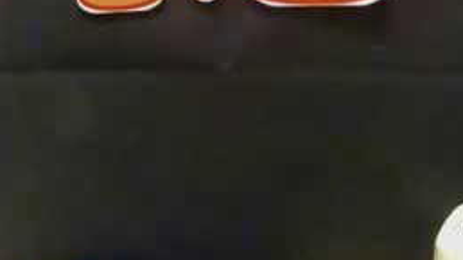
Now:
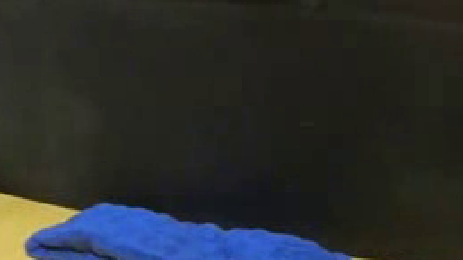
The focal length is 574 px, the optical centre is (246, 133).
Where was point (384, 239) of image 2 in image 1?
out of view
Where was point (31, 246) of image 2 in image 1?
out of view
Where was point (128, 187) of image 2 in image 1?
[66, 255]
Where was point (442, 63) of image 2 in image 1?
[353, 112]
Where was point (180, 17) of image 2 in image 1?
[101, 85]
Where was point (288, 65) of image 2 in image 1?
[207, 126]
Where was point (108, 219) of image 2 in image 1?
out of view
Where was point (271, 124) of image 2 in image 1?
[198, 183]
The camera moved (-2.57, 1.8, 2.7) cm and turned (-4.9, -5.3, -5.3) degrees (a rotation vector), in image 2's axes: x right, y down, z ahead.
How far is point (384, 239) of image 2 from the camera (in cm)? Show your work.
In image 1: out of view, so can't triangulate
Estimated depth ≈ 62.0 cm
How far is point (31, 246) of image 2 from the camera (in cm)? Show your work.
In image 1: out of view, so can't triangulate
Estimated depth ≈ 58.8 cm
